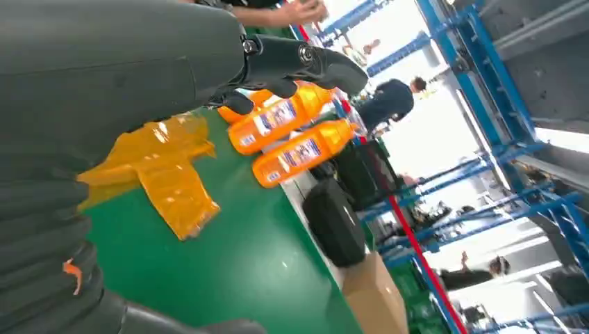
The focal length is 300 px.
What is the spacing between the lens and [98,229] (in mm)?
347

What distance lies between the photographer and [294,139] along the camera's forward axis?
72.4 cm

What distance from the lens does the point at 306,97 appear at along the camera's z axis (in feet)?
2.153

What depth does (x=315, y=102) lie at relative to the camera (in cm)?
66.3

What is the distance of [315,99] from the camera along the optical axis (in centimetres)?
66.4
